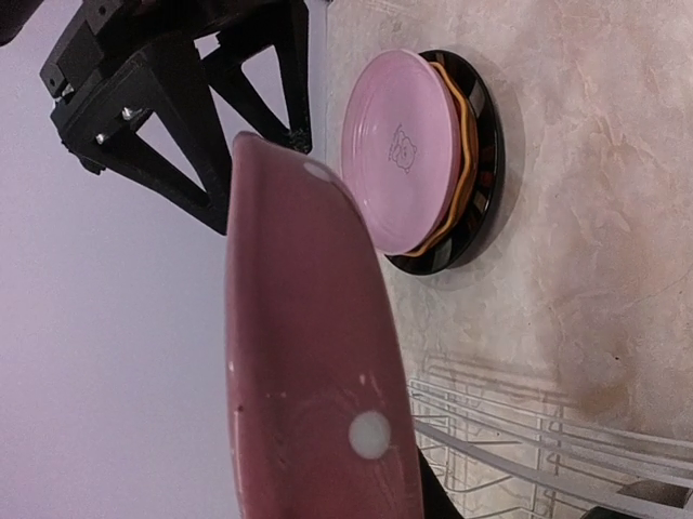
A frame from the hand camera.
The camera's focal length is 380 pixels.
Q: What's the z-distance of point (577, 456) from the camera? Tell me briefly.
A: It's 21.9 cm away.
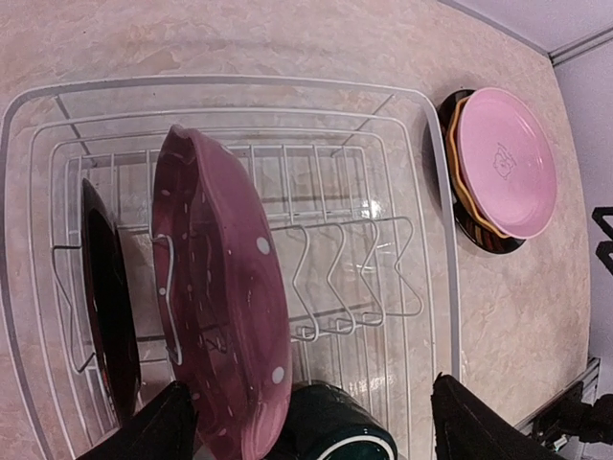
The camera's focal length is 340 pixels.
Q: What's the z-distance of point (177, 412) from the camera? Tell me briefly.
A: It's 8.2 cm away.
